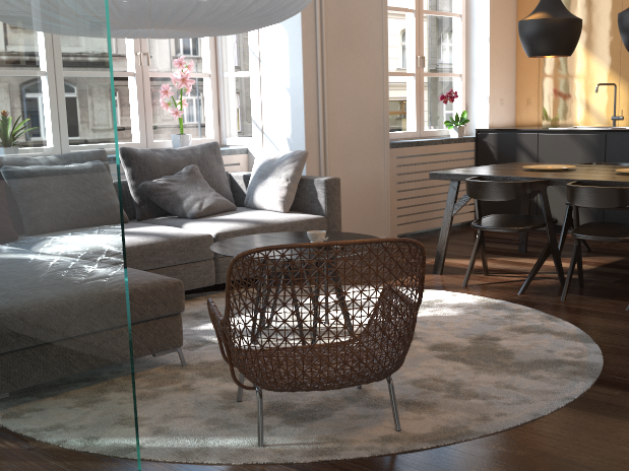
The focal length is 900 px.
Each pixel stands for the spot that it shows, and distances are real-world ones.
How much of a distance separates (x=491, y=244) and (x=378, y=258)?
4.44 m

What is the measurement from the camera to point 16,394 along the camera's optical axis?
8.65ft

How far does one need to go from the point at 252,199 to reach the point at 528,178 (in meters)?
1.87

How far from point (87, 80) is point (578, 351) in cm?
266

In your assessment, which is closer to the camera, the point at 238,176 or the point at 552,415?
the point at 552,415

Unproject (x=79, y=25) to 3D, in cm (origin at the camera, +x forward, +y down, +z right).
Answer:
(216, -49, -55)

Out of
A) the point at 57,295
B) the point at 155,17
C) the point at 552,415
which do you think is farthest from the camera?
the point at 155,17

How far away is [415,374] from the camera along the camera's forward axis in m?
3.76

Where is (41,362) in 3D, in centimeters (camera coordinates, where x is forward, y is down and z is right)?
(251, 35, -75)

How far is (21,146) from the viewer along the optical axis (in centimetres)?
242

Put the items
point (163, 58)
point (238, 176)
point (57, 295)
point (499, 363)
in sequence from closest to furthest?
point (57, 295), point (499, 363), point (238, 176), point (163, 58)

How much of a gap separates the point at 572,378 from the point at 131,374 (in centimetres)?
209

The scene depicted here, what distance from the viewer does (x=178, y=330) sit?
395 centimetres

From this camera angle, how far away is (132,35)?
4075 mm

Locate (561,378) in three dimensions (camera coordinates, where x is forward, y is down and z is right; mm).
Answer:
(3630, 589, 1018)

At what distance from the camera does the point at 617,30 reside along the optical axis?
7.75 meters

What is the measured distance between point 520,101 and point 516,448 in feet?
19.9

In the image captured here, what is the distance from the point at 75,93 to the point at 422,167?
5.58 m

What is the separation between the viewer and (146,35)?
4.10m

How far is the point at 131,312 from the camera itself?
375 cm

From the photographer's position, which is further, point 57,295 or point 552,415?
point 552,415

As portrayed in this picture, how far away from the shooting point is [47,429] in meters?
2.54

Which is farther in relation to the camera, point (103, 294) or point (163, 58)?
point (163, 58)
